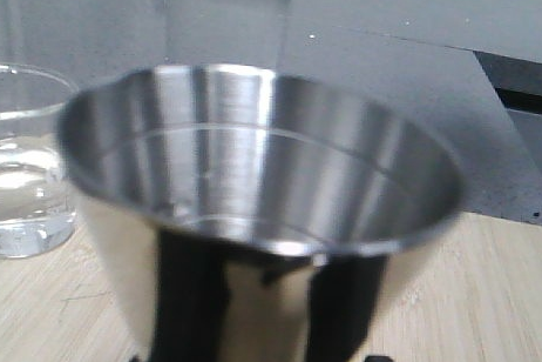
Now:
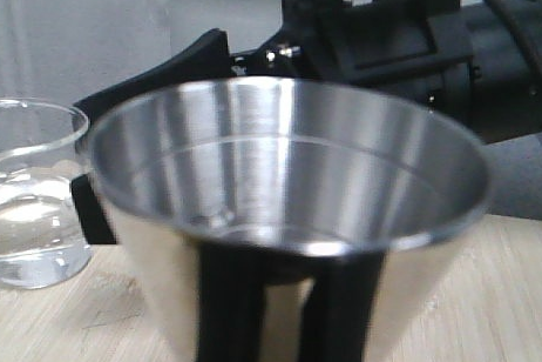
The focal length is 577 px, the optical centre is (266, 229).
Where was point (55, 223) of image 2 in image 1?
[39, 194]
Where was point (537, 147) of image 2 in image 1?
[525, 154]
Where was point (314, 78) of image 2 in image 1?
moved
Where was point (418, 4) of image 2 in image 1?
moved
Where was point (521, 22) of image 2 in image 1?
moved
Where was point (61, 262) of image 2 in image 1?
[43, 234]
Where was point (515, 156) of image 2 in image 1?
[503, 161]
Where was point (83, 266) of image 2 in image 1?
[66, 239]
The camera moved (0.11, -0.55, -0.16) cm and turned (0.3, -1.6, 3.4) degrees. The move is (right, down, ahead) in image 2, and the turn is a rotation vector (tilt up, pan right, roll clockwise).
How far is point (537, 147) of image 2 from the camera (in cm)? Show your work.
Same point in image 1: (525, 154)
Lens distortion: small
With the camera's turn undone = (525, 154) rotated by (-0.3, 1.6, -3.4) degrees = (539, 140)
Shift in y = 140 - 147 = -7 px, too small to triangulate
Depth ≈ 44.6 cm
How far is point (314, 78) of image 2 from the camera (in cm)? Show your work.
Same point in image 1: it moved, so can't triangulate
Depth ≈ 20.0 cm
